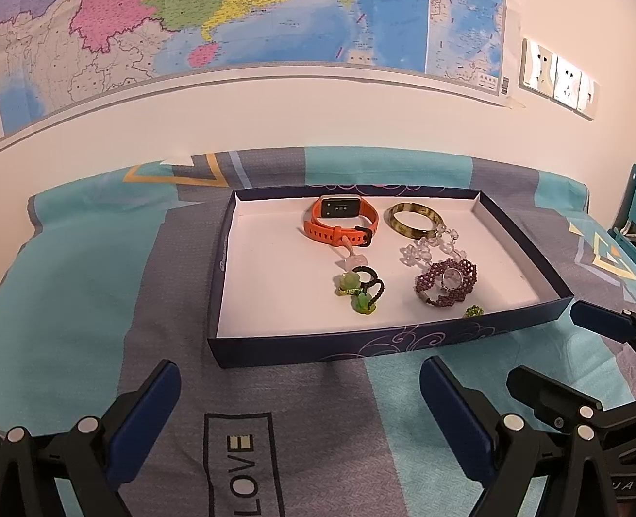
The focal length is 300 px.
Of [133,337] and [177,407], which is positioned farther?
[133,337]

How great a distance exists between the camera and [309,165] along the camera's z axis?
1.196ft

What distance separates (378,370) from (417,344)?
0.104ft

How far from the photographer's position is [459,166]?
1.293 ft

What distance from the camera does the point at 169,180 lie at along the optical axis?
343 millimetres

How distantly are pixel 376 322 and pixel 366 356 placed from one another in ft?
0.103

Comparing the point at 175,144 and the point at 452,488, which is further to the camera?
the point at 175,144

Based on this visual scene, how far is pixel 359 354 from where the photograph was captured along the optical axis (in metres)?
0.181

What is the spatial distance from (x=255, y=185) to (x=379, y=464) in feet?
1.099

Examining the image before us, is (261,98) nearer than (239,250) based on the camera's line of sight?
No

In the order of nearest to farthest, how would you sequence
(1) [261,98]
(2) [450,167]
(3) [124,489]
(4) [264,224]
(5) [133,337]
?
(3) [124,489] → (5) [133,337] → (4) [264,224] → (1) [261,98] → (2) [450,167]

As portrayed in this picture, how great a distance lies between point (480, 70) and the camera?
32.1 cm

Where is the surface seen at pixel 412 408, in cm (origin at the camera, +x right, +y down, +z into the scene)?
(5.9, 8.9, 15.8)

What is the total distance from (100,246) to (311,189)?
246 millimetres

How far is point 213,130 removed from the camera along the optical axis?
13.20 inches

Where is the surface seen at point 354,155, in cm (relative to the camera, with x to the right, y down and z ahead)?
(4.9, -13.4, 37.1)

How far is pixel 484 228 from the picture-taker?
0.320m

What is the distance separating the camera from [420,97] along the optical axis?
0.345 metres

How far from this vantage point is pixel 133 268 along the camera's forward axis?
0.241 metres

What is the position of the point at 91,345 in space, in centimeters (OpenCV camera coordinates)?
(-17.1, 6.4, 17.2)

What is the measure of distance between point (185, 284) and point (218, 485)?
159 millimetres

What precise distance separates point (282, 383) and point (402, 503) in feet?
0.336

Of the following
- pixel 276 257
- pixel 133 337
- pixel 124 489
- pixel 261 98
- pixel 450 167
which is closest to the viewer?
pixel 124 489
